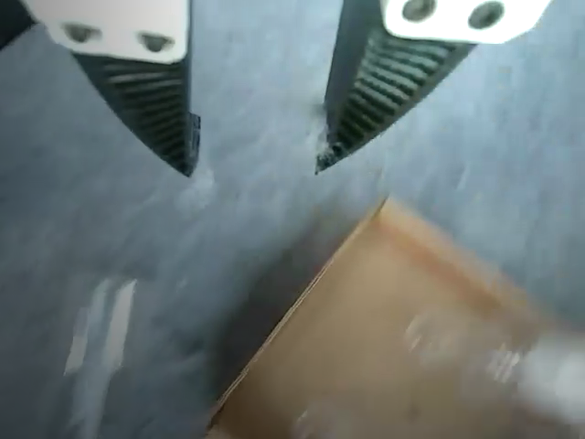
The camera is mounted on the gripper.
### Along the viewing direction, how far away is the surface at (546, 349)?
9.8 inches

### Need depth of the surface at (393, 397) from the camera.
9.2 inches

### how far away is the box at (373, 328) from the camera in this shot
9.5 inches

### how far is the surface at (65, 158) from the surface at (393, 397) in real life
9.4 inches

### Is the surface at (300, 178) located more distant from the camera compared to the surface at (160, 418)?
Yes

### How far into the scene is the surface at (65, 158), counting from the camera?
9.9 inches

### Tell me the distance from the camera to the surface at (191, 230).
9.7 inches

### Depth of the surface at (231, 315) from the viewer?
9.4 inches

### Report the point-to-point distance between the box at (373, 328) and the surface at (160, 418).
5.0 inches

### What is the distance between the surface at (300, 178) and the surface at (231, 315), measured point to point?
3.6 inches

